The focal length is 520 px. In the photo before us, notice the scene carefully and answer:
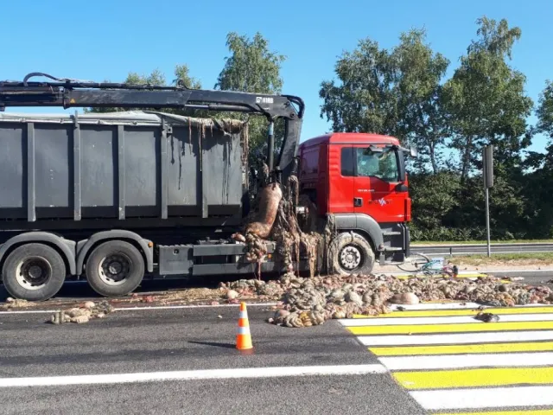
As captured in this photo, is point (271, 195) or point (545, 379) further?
point (271, 195)

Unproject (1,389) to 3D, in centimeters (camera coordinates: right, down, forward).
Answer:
(-256, 169, 471)

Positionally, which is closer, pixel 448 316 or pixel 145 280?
pixel 448 316

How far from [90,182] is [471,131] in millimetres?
27435

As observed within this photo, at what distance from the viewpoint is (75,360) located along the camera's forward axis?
5.60 m

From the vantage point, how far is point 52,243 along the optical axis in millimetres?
9133

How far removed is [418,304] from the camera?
8.71 metres

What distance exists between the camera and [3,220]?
9206 millimetres

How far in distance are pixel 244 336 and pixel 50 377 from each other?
7.00 ft

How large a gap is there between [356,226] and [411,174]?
22.7 meters

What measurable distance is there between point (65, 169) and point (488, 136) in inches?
1169

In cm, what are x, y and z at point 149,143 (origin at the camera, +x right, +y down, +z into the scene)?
(-237, -120, 962)

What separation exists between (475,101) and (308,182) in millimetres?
23660

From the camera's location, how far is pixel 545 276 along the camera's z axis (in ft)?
41.5

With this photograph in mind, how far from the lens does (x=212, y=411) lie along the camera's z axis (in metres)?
4.24

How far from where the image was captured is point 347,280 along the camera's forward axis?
1011 cm

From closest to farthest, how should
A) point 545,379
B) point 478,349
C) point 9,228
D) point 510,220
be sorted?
point 545,379
point 478,349
point 9,228
point 510,220

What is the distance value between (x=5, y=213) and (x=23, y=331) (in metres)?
2.97

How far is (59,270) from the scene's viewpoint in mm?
9110

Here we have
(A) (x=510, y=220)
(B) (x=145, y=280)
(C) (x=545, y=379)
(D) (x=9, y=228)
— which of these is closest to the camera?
(C) (x=545, y=379)

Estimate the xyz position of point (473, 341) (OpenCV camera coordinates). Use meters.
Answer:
(2.35, 1.61, 6.39)

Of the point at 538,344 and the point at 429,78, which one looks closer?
the point at 538,344

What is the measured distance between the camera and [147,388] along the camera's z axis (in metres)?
4.74
